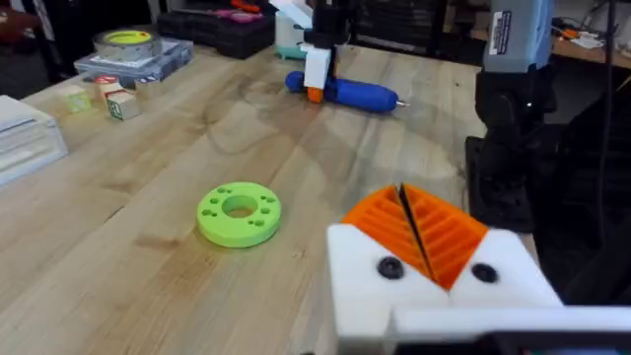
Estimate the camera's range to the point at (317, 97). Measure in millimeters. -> 620 mm
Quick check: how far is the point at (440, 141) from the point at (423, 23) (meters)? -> 1.20 m
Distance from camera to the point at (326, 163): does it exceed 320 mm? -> yes
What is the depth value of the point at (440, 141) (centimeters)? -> 57 cm
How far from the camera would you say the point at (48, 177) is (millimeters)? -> 429 mm
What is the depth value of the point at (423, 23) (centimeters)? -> 155 cm
